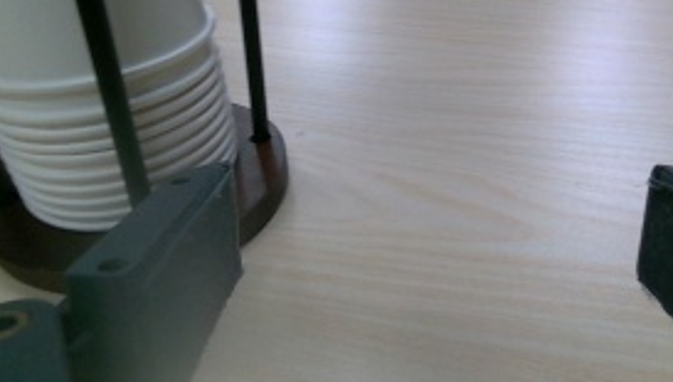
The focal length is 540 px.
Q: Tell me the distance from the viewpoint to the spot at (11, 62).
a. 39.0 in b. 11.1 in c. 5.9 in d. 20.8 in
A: c
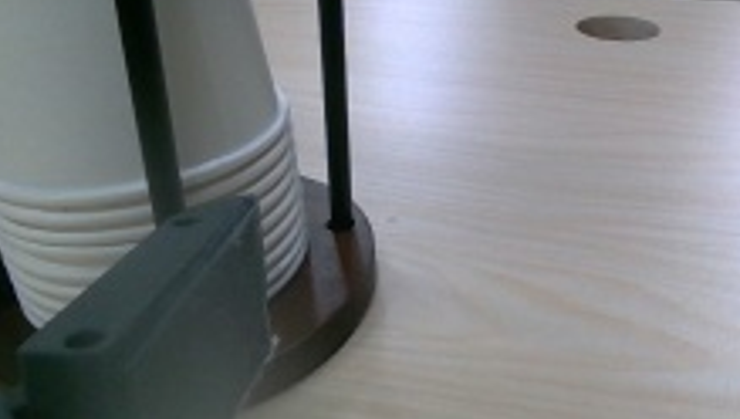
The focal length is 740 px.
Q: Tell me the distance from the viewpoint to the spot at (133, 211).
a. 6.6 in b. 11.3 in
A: a
